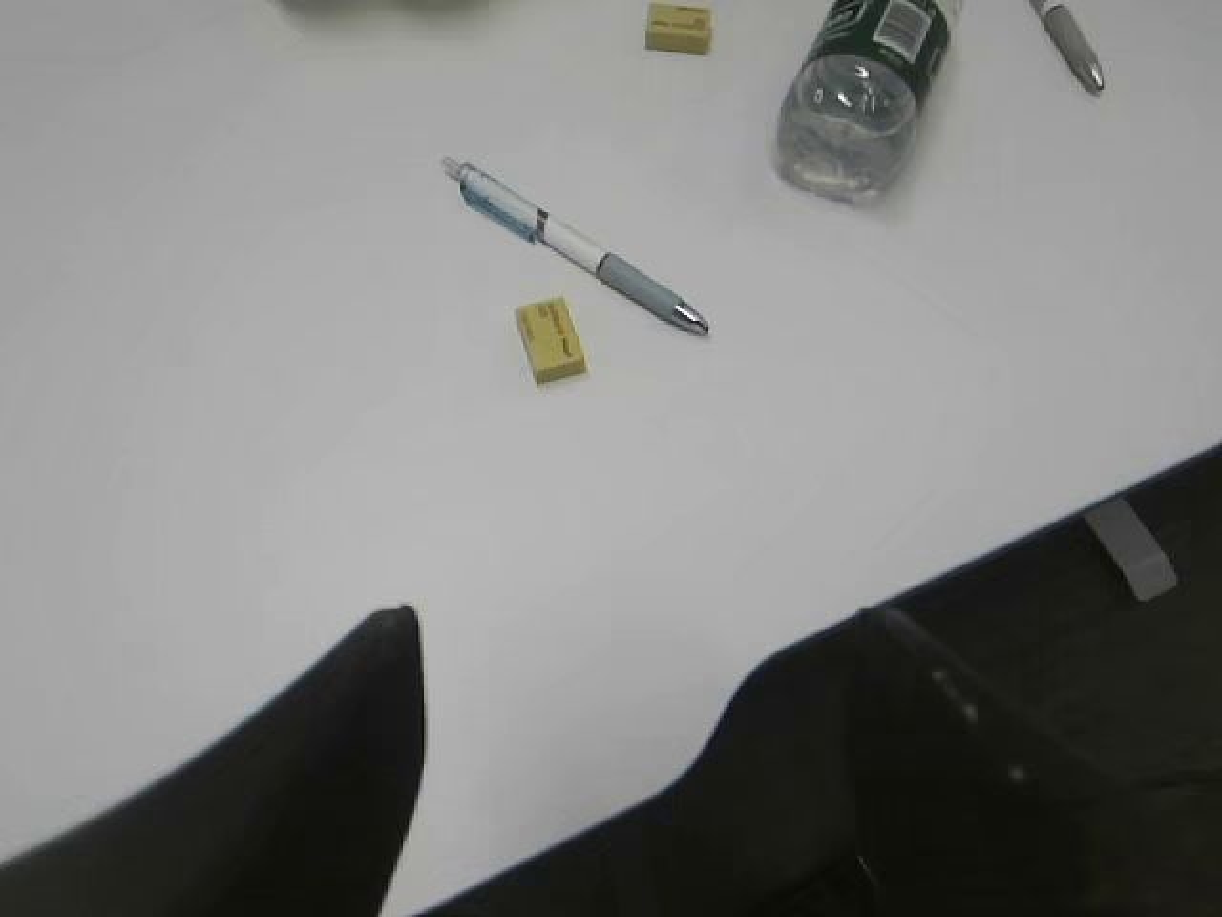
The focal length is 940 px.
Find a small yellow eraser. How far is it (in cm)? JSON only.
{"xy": [545, 323], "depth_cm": 38.4}
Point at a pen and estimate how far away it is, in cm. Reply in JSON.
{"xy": [485, 195], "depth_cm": 42.1}
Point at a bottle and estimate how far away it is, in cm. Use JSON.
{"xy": [850, 113], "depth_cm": 39.7}
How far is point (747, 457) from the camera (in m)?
0.37
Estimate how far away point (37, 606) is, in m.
0.33
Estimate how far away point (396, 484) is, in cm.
36.1
